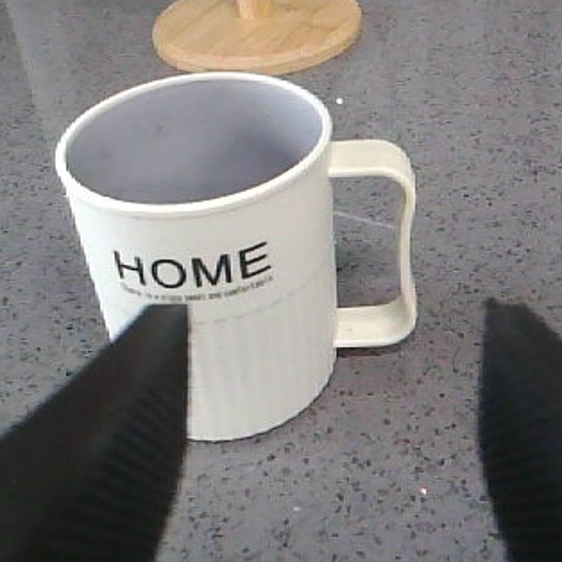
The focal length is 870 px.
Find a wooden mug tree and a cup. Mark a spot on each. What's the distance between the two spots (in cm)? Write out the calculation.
Wooden mug tree: at (260, 22), depth: about 54.0 cm
Cup: at (197, 176), depth: about 31.5 cm
Gap across the image: about 9.0 cm
Depth gap = 54.0 - 31.5 = 22.5 cm
Straight-line distance = sqrt(gap across the image^2 + depth gap^2) = sqrt(9.0^2 + 22.5^2) = 24.2 cm
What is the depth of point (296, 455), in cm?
7.8
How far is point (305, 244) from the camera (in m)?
0.26
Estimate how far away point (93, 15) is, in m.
0.60
